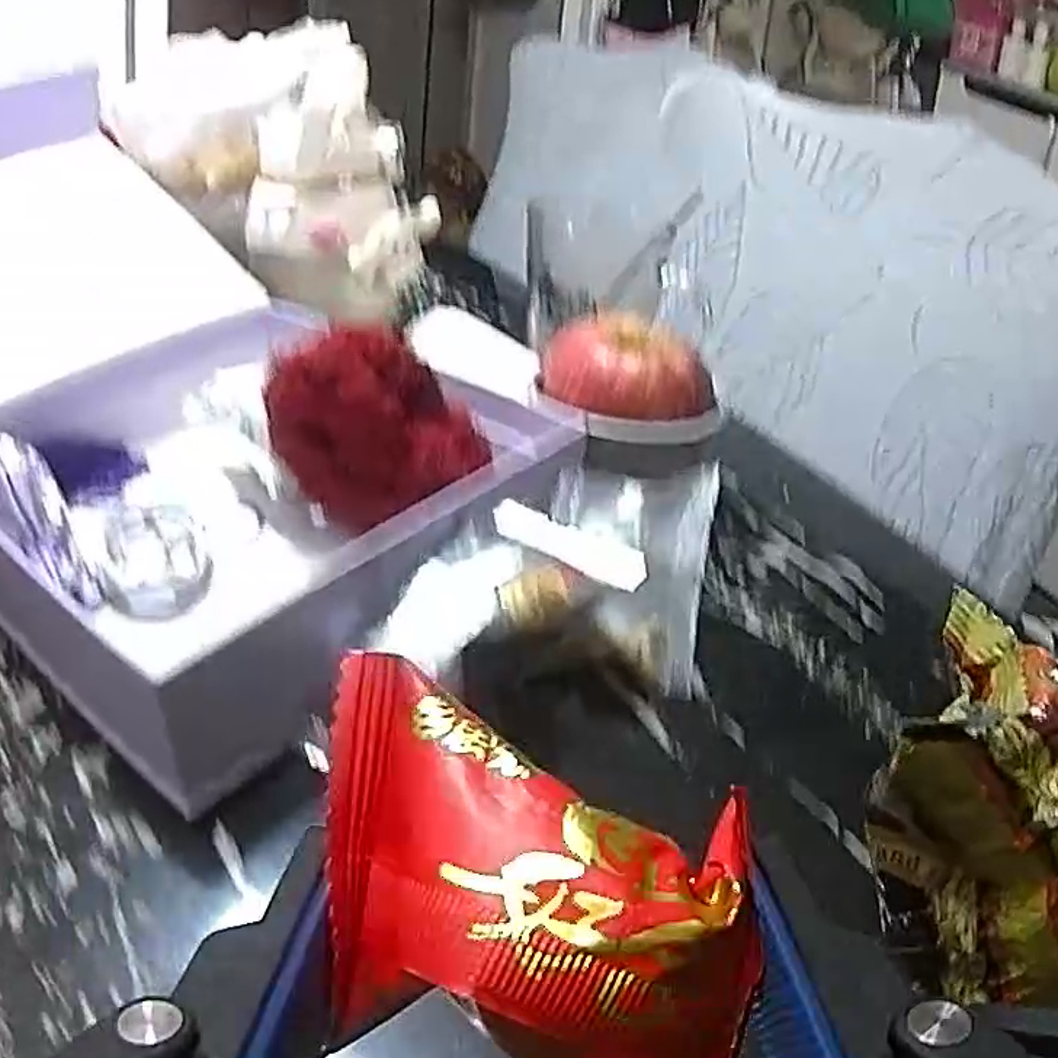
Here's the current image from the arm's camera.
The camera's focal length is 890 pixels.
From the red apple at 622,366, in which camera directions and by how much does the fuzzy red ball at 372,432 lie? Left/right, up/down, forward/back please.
10.4 cm to the left, 3.6 cm down, 3.2 cm back
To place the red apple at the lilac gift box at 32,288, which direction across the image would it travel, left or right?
left
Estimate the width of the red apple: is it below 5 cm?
no
